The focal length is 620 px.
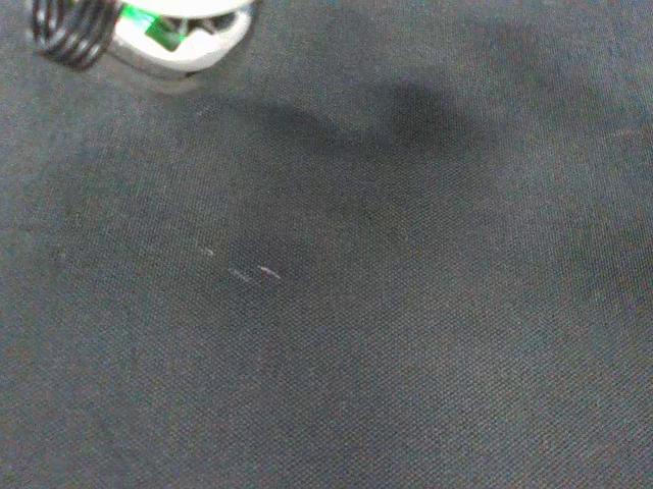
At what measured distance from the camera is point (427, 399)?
5.14 inches

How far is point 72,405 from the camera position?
12.4cm

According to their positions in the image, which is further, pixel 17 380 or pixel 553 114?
pixel 553 114

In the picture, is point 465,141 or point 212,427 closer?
point 212,427

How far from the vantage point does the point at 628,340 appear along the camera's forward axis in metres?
0.141

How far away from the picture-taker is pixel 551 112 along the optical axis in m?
0.172

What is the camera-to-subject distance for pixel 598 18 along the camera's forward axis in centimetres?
19.2

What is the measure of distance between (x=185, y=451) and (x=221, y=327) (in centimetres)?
2.6

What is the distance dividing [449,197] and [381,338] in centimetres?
4.2

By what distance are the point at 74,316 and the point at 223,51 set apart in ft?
0.267

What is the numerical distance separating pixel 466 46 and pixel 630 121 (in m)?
0.050

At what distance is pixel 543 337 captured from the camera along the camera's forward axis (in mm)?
140

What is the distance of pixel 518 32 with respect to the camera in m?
0.186

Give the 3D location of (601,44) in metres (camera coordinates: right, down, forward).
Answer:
(0.081, -0.060, 0.187)

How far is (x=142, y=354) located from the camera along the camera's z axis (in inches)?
5.13

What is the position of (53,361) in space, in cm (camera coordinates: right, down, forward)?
(-5.6, 2.4, 12.8)

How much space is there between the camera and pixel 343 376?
5.17 inches

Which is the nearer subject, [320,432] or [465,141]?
[320,432]

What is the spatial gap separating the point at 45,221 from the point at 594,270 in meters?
0.128

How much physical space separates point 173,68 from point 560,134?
0.105m

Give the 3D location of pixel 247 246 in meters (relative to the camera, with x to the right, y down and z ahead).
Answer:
(-0.019, 0.000, 0.144)
